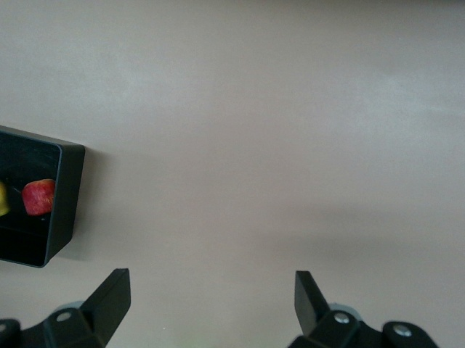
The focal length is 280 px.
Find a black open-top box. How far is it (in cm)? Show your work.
Position in the image: (31, 157)
Endpoints: (23, 263), (43, 136)
Apparent size = sqrt((43 - 23)**2 + (263 - 136)**2) = 129 px
True size ~ 24.4 cm
Distance from the camera = focal length * true size / apparent size = 280 * 24.4 / 129 = 53.0 cm
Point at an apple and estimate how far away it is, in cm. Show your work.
Position in the image: (38, 193)
Endpoints: (38, 180), (38, 215)
Apparent size = 215 - 180 = 35 px
True size ~ 6.8 cm
Distance from the camera = focal length * true size / apparent size = 280 * 6.8 / 35 = 54.4 cm
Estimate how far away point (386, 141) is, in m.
0.594
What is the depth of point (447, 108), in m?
0.583
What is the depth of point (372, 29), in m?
0.559
